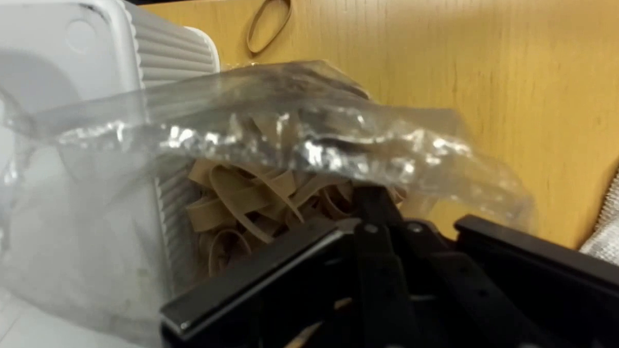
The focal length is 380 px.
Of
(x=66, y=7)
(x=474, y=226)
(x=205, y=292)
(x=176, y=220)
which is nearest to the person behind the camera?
(x=205, y=292)

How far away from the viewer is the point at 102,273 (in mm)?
186

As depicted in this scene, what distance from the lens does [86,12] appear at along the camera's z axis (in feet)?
0.532

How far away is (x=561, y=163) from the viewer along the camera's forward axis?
34.0 cm

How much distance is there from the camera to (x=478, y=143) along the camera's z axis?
0.338 meters

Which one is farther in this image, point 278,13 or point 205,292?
point 278,13

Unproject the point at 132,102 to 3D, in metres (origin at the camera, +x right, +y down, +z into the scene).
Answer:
(-0.079, -0.032, 0.168)

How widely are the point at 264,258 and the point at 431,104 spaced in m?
0.267

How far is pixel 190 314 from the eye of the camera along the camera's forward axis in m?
0.088

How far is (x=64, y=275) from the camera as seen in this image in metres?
0.187

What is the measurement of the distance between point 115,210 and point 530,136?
333mm

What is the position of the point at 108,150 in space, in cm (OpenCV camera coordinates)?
(-9.1, -1.1, 17.1)

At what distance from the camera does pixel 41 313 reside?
0.191 meters

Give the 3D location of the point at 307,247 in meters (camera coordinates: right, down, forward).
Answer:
(-0.001, 0.022, 0.114)

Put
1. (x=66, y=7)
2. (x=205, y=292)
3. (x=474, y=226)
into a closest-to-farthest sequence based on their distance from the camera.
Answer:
(x=205, y=292)
(x=474, y=226)
(x=66, y=7)

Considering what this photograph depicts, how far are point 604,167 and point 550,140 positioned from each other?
0.056 metres

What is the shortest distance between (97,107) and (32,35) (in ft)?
0.133

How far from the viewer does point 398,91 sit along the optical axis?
33.1cm

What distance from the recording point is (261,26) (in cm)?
32.0

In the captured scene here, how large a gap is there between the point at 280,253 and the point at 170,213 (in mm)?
99

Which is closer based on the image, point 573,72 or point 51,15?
point 51,15

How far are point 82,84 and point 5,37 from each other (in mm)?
37

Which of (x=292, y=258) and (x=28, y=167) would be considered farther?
(x=28, y=167)
